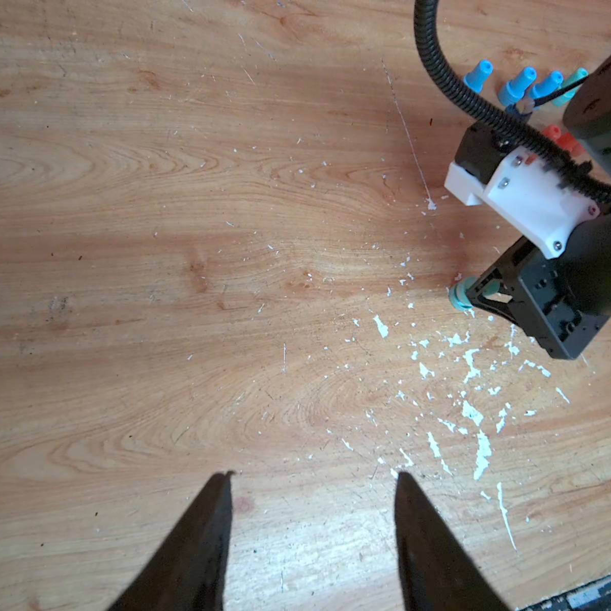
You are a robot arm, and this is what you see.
side-to-side offset of the wood among white flecks at x=471, y=413 from fingertips
A: 14.8 cm right
B: 14.8 cm left
A
I want to know how far the wood among white flecks at x=471, y=413 is from the camera.
A: 31.3 cm
B: 14.8 cm
A
